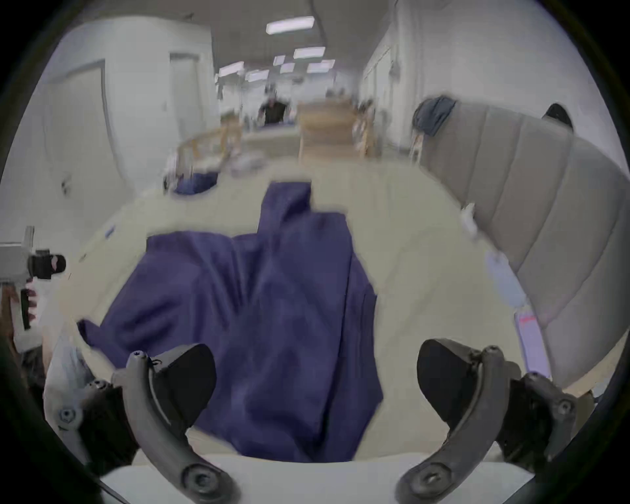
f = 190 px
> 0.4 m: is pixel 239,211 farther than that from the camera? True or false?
True.
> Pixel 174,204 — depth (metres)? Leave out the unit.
0.635
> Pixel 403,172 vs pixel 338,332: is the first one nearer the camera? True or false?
False.
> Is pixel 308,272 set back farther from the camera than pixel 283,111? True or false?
False.
